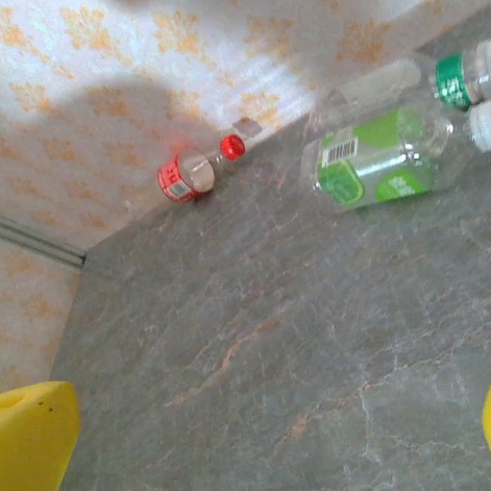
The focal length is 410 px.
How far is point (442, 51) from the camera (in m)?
0.38
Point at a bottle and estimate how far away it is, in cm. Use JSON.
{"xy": [411, 150], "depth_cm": 28.4}
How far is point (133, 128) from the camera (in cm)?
53.7
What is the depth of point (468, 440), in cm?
23.5
